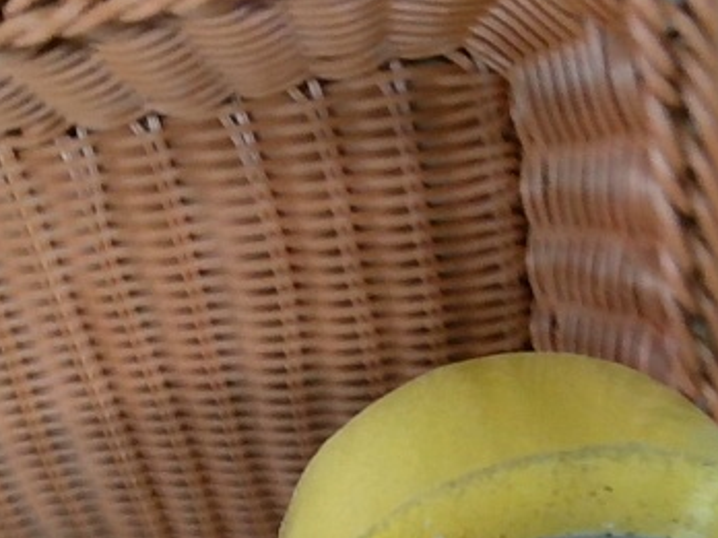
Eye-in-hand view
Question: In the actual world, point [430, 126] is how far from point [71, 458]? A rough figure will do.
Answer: 6 inches

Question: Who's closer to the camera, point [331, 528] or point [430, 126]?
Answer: Point [331, 528]

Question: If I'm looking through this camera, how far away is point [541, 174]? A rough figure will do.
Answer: 8 inches

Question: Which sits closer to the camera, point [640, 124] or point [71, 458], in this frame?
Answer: Point [640, 124]

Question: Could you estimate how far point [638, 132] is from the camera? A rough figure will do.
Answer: 7 inches

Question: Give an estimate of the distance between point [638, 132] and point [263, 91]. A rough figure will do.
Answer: 4 inches

